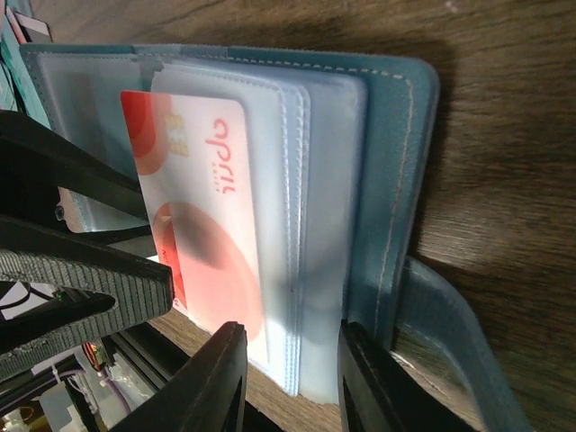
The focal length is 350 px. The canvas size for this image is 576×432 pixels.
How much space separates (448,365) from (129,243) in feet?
0.378

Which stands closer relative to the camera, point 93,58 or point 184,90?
point 184,90

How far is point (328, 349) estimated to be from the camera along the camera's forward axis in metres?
0.094

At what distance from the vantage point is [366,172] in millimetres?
71

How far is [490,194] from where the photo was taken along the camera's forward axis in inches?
2.55

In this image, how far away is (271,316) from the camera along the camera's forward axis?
0.327 feet

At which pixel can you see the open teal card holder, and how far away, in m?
(396, 180), 0.069 m

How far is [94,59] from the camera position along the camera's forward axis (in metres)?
0.115

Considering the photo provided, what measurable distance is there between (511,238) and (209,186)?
70 mm

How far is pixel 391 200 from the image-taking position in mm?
71

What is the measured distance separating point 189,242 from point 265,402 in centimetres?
10.1

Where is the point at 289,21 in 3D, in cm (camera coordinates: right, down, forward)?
(0.1, -4.5, 8.1)

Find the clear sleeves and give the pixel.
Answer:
(315, 226)

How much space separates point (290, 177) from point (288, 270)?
0.025m

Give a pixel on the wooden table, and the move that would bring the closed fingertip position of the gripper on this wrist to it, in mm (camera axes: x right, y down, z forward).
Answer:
(513, 108), offset (36, -52, -38)

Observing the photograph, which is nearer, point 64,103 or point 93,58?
point 93,58

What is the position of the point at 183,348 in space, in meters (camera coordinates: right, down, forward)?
(-0.067, 0.086, 0.226)

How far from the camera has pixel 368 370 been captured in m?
0.068

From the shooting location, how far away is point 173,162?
0.335 feet

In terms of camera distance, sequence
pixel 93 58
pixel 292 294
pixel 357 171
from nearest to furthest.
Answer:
pixel 357 171 → pixel 292 294 → pixel 93 58
